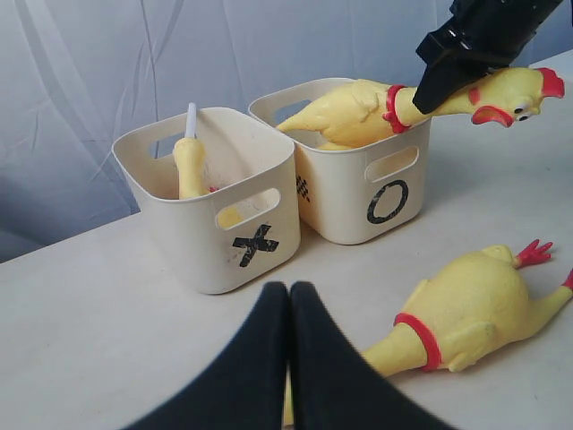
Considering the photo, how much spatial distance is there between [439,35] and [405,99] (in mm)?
89

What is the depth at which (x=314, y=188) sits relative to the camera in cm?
54.1

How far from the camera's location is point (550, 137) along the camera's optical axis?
754 millimetres

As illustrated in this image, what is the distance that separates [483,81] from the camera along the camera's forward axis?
420 millimetres

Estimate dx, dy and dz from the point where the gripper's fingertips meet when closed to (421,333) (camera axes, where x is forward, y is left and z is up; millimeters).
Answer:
(261, -115, -87)

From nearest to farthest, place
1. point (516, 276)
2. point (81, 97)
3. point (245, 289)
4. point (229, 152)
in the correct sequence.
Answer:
point (516, 276) → point (245, 289) → point (229, 152) → point (81, 97)

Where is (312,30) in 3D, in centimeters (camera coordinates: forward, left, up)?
(86.8, -5.4, 32.1)

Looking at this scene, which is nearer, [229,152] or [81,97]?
[229,152]

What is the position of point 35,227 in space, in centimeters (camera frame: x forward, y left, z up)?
(82.8, 46.5, -6.0)

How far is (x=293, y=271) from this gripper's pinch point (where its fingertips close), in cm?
43.1

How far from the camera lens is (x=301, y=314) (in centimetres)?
9.5

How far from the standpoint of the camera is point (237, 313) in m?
0.499

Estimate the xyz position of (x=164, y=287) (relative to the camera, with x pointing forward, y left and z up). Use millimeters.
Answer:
(553, 152, -116)

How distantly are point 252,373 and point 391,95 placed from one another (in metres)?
0.463

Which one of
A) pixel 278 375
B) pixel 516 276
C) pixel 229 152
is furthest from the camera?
pixel 229 152

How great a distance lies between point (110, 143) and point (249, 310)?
45.8 centimetres

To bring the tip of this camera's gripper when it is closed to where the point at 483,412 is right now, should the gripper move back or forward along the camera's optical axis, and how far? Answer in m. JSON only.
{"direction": "forward", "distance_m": 0.251}

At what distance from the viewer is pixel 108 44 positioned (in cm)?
72.0

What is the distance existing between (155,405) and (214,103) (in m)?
0.570

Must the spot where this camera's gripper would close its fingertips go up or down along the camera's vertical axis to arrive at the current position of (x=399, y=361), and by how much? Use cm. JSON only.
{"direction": "down", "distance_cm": 11.1}

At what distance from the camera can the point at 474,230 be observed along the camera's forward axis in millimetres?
571

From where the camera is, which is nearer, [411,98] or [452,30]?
[452,30]

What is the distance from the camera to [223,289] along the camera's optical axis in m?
0.519

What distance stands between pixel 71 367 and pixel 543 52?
1.207 m

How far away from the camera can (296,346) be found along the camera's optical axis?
0.283 feet

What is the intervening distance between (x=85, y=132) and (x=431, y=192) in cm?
58.4

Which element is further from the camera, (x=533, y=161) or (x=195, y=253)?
(x=533, y=161)
